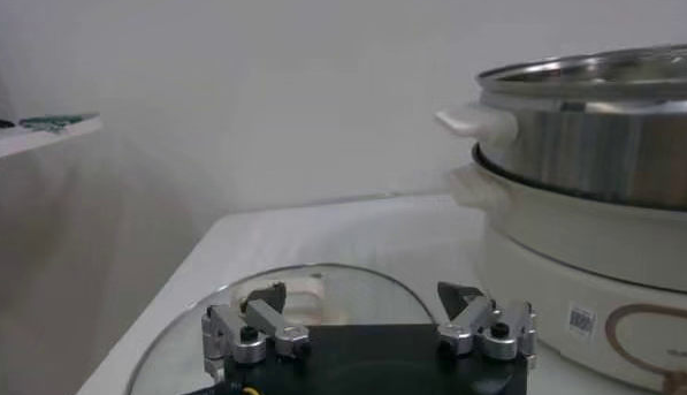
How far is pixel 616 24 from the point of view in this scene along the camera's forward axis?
0.587 meters

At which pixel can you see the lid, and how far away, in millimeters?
(351, 290), 426 millimeters

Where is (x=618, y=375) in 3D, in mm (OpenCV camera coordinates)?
(199, 129, 270)

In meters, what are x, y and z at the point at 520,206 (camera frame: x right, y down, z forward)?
(0.139, 0.007, 0.295)

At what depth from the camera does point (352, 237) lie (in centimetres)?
55.9

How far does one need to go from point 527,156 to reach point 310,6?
444 millimetres

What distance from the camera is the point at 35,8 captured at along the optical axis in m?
0.584

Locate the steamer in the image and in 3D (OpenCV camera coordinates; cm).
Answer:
[593, 158], at (15.7, -2.5, 23.6)

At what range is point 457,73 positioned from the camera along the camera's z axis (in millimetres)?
618

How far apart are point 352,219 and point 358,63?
252mm

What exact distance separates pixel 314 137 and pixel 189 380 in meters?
0.430

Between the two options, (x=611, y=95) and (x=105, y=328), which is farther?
(x=105, y=328)

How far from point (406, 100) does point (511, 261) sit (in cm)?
38.1

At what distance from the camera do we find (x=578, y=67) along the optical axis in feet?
1.384

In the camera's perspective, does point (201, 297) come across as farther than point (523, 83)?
Yes

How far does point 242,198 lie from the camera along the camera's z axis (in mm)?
698

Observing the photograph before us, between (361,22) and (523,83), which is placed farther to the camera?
(361,22)

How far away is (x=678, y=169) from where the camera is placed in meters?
0.208

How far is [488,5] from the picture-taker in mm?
579
